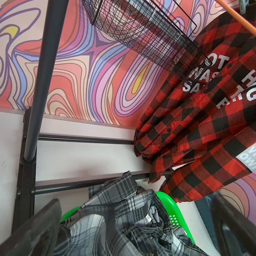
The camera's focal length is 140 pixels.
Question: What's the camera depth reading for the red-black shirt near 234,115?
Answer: 0.372 m.

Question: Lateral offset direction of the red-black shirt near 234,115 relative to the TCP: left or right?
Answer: Right.

